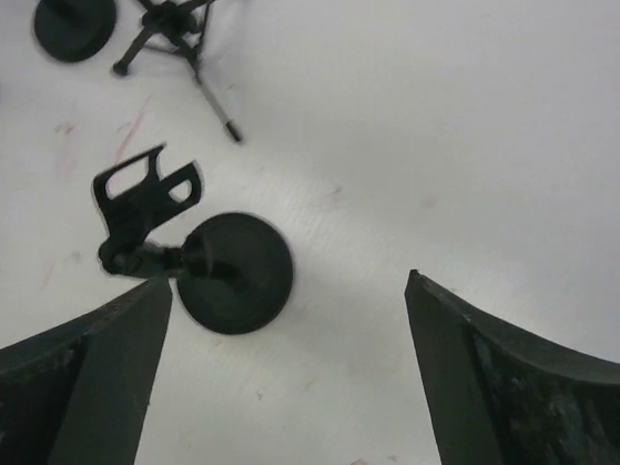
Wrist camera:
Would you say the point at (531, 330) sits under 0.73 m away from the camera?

yep

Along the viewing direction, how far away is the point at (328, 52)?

Roughly 0.431 m from the viewpoint.

